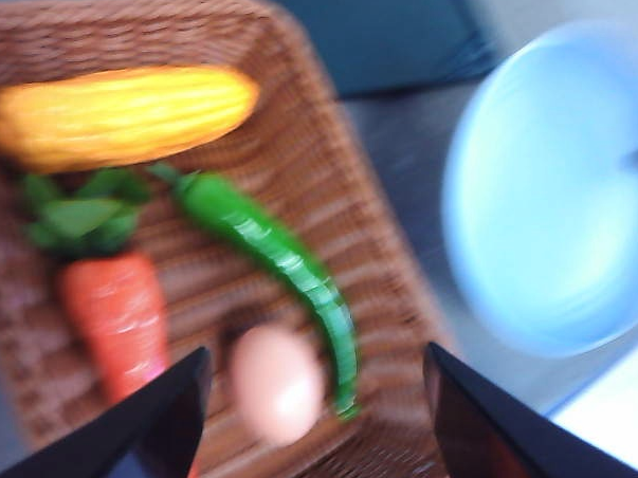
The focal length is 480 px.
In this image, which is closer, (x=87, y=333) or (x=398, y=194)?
(x=87, y=333)

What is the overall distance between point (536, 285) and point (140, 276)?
0.271 meters

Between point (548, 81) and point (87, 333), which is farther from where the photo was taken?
point (548, 81)

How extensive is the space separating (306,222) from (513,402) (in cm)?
21.6

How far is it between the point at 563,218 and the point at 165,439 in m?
0.343

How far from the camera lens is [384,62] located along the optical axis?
39.1cm

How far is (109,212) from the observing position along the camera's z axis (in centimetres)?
19.1

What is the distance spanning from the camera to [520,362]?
0.358 m

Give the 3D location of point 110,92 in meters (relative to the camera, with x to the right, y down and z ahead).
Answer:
(-0.099, -0.070, 0.231)

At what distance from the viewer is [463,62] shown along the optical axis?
431 millimetres

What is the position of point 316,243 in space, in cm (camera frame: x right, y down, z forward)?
(-0.1, 0.3, 29.9)

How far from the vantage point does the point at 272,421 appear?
231 mm

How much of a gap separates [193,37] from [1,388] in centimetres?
20.6

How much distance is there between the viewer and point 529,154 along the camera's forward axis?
35.5 centimetres

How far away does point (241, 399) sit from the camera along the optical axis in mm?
236

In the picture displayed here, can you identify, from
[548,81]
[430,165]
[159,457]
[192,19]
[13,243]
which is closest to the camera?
[159,457]

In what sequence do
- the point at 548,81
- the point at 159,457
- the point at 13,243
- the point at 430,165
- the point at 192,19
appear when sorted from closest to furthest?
the point at 159,457 < the point at 13,243 < the point at 192,19 < the point at 548,81 < the point at 430,165

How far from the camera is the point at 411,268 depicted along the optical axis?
0.899 feet

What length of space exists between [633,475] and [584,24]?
608mm

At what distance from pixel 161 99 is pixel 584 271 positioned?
31.0 centimetres

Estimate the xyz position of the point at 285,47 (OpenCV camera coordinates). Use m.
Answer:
(-0.020, -0.114, 0.287)

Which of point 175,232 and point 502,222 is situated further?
point 502,222

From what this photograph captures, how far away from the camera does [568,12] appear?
0.542 m
